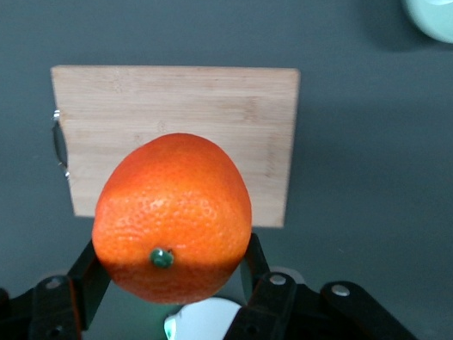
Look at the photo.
Operator: The orange — how wide is it in reality?
A. 0.060 meters B. 0.242 meters C. 0.030 meters D. 0.121 meters
Robot: A. 0.060 meters
Operator: What is the depth value of the orange?
A. 0.117 meters B. 0.079 meters
Robot: A. 0.117 meters
